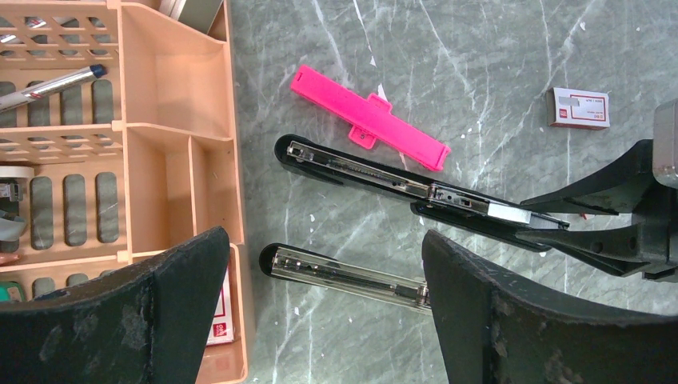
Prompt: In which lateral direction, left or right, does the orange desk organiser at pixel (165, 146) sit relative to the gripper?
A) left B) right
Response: A) left

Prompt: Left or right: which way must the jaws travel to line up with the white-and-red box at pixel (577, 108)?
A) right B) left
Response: A) right

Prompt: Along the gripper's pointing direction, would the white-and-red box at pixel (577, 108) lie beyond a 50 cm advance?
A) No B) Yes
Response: A) No

